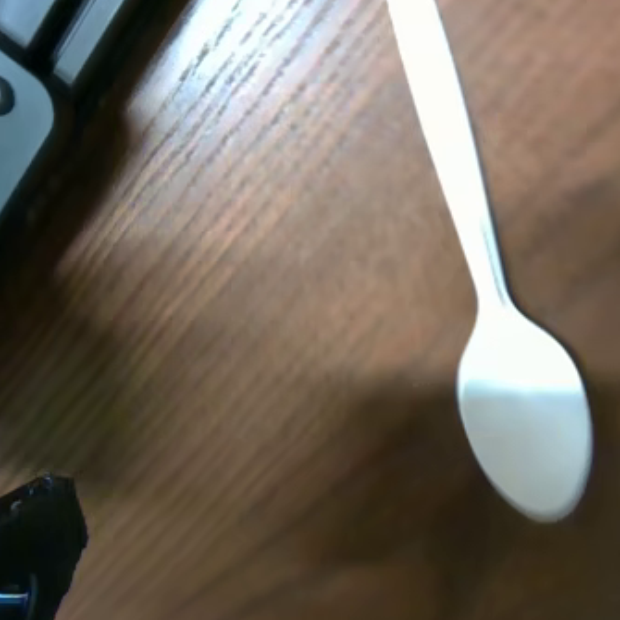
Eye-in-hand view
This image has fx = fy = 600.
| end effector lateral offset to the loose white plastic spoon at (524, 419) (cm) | 5.6 to the right |
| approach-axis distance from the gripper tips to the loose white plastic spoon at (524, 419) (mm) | 88 |
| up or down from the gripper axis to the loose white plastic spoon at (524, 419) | down |
